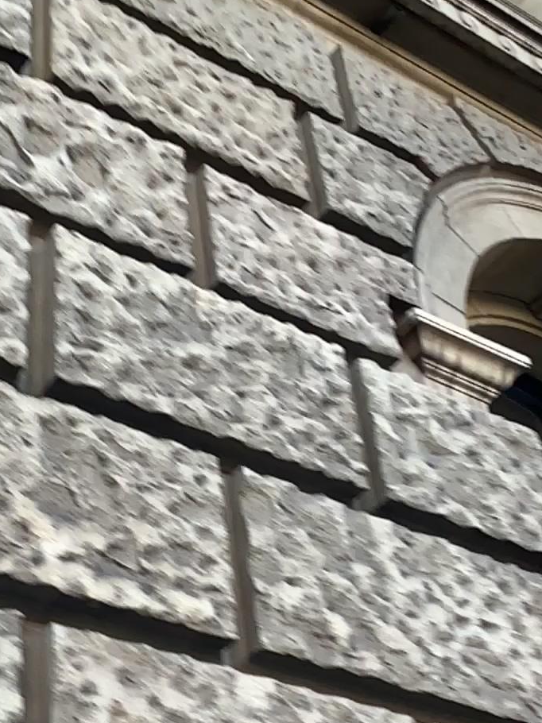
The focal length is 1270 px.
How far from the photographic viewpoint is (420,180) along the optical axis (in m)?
4.18

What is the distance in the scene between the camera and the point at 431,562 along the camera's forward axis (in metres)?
2.93

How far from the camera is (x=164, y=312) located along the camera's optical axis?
9.46ft

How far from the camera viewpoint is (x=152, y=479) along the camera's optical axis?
251 cm

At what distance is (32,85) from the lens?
3.14 metres

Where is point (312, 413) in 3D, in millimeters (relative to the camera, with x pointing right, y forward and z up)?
(98, 2984, -123)

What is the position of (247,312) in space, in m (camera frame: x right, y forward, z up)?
(-0.06, 3.08, 0.12)

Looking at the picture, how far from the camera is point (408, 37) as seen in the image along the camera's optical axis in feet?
16.0

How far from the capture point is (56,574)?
2.22 m

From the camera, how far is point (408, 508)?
2989 mm

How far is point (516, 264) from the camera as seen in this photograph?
4.78 m

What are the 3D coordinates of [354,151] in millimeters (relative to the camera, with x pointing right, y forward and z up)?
(256, 3967, 645)
